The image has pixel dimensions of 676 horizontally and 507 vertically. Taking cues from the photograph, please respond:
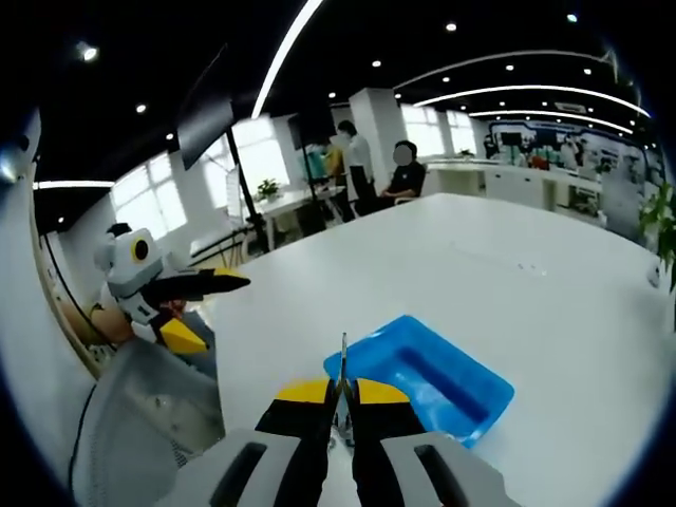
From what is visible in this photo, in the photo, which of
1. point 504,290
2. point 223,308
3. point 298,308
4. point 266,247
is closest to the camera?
point 504,290

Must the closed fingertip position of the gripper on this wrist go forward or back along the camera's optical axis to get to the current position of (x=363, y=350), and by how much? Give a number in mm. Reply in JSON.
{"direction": "forward", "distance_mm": 122}

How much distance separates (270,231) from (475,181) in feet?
10.231

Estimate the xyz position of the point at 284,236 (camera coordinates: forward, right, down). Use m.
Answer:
(2.812, -0.730, -0.449)

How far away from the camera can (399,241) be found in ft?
2.005

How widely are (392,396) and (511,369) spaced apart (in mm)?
229

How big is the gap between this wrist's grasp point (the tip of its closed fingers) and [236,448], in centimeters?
8.9

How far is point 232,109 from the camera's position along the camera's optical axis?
0.518 meters

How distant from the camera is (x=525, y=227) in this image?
20.16 inches

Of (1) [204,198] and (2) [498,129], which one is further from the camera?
(2) [498,129]

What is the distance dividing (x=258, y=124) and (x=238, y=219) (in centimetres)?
391.8

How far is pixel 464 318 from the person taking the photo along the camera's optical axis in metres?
0.298

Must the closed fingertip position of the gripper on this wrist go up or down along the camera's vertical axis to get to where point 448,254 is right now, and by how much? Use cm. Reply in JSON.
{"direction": "up", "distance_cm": 10.1}

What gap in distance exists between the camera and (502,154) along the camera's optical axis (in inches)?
139.17

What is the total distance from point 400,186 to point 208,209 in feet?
11.398

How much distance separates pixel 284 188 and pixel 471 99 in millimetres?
5247

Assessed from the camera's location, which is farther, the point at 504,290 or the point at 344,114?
the point at 344,114

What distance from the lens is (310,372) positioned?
0.282 m

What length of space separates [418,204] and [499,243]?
1.784 feet

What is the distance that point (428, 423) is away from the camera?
0.177 metres

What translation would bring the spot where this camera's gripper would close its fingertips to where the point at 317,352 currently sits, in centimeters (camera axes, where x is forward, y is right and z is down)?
(18.9, -3.9, 5.9)

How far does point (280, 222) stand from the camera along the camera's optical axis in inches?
117.21

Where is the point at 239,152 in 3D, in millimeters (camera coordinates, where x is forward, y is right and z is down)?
(3492, -1929, -2242)

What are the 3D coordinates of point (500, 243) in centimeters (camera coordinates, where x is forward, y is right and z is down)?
(46.9, 41.2, -7.1)

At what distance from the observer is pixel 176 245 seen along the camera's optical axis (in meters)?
3.473

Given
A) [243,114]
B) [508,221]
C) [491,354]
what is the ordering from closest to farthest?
[491,354], [508,221], [243,114]

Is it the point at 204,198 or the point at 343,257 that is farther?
the point at 204,198
